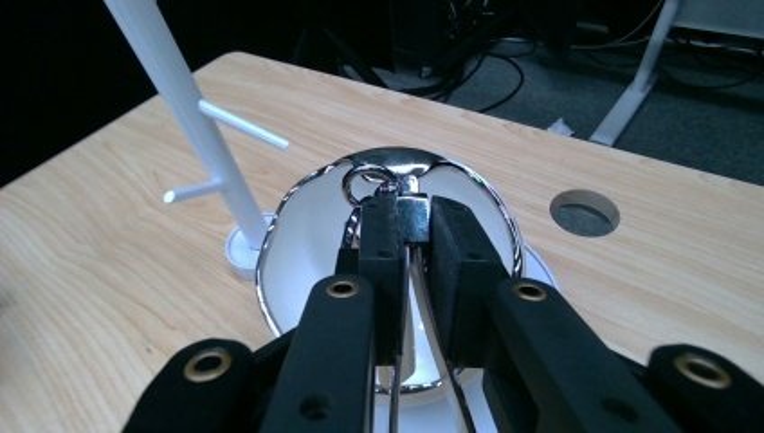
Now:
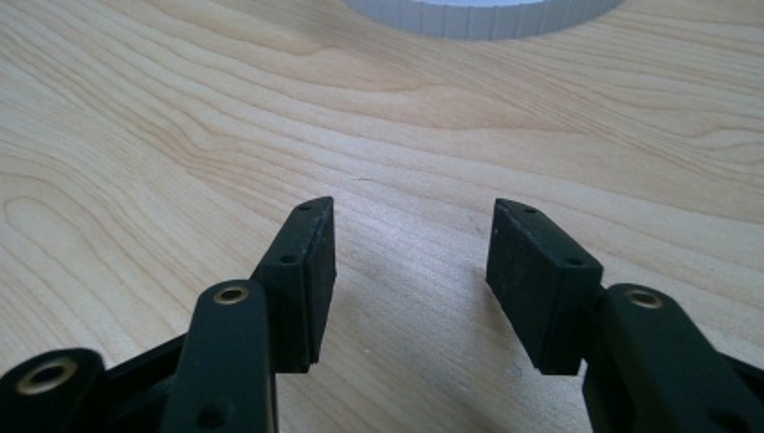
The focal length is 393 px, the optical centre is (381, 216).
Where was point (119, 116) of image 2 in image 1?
out of view
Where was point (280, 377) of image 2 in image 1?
on the gripper
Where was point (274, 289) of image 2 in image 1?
on the gripper
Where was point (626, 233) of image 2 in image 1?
out of view
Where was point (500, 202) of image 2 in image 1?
on the gripper
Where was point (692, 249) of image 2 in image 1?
out of view
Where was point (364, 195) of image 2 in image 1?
out of view
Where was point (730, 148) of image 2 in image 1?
out of view
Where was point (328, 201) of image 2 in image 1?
on the gripper
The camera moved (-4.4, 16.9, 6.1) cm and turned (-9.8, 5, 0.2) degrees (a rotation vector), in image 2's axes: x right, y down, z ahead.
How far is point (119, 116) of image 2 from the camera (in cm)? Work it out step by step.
Same point in image 1: out of view, so can't triangulate
Depth by eye ≈ 16.3 cm
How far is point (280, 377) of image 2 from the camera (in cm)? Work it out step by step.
Same point in image 1: it moves with the camera, so can't triangulate
Depth by eye ≈ 10.4 cm
